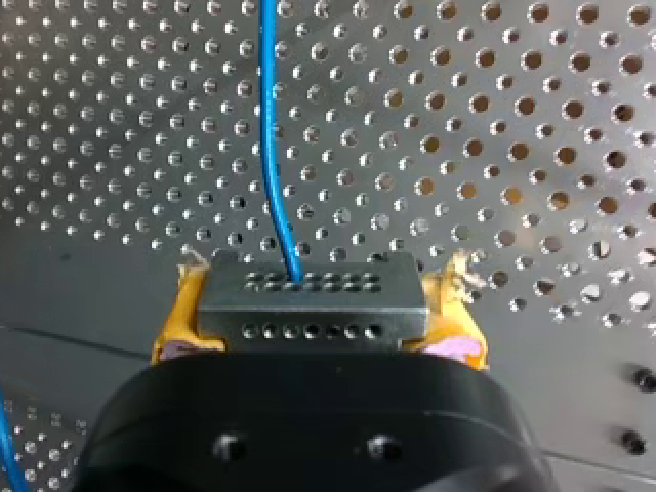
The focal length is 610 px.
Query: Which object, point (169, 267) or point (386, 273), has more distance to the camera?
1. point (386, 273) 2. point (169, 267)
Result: 2
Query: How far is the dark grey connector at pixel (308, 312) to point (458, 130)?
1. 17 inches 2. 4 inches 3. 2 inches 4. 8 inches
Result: 4
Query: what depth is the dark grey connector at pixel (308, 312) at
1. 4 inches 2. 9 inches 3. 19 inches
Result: 1
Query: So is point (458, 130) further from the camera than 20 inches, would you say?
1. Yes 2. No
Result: 2
